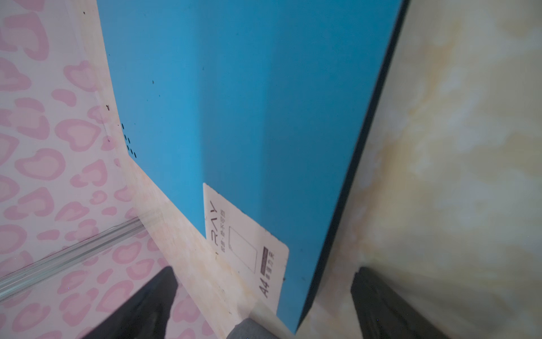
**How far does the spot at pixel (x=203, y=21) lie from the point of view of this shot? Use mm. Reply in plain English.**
Depth: 100 mm.

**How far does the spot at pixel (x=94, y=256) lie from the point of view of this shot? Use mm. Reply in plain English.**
Depth: 531 mm.

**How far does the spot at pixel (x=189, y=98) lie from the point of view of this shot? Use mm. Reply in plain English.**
Depth: 127 mm.

